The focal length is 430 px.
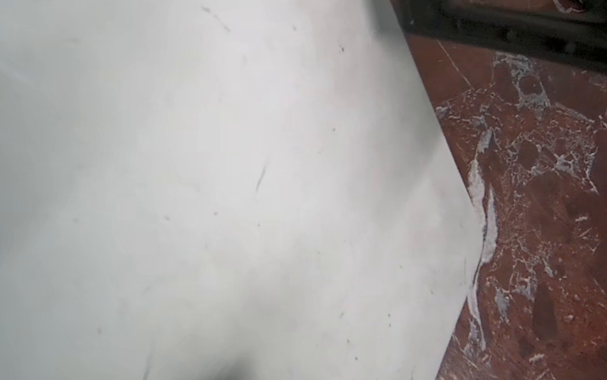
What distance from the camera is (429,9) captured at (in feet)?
0.429

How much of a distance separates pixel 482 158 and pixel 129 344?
239 millimetres

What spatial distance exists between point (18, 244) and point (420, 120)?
14.0 centimetres

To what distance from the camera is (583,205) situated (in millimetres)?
281

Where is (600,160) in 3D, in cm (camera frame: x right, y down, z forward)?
(20.0, -2.0, 30.1)

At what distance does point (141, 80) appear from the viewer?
0.300 ft

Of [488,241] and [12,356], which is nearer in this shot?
[12,356]

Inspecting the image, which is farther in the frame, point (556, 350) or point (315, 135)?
point (556, 350)

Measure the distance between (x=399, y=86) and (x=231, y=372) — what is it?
0.108m

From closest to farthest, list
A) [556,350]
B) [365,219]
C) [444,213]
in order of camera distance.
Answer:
[365,219], [444,213], [556,350]

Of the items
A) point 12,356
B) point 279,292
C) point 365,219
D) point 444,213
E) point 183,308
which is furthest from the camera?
point 444,213

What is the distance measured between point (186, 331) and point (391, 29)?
11.8 cm

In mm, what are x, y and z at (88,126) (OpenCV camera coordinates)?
(-44, -12, 84)

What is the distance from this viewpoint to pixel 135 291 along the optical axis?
3.59 inches

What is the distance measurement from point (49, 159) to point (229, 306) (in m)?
0.053

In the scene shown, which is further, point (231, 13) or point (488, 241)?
point (488, 241)

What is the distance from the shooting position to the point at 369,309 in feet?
0.488

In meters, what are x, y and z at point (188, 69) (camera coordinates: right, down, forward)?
(-0.028, -0.027, 0.099)

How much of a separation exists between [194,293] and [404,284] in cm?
9.0

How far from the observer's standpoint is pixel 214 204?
4.13 inches

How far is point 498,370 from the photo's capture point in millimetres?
223

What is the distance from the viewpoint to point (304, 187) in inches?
4.99

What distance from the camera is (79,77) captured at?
8.3 cm
